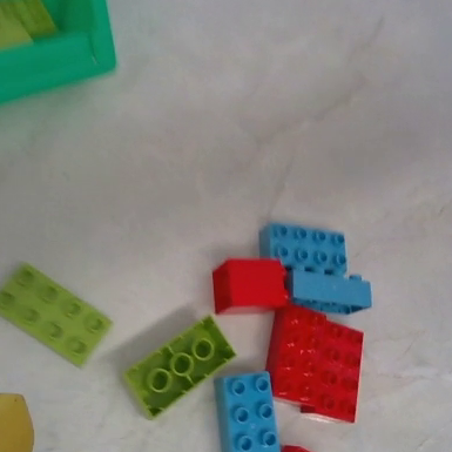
> From this camera angle, which side of the lime green brick seen at (x=31, y=301) should you search to find the blue brick seen at (x=249, y=444): left or right?
Right.
> If the blue brick seen at (x=249, y=444) shifted slightly left in the frame, would the horizontal distance between the blue brick seen at (x=249, y=444) and the lime green brick seen at (x=31, y=301) shrink?
Yes.
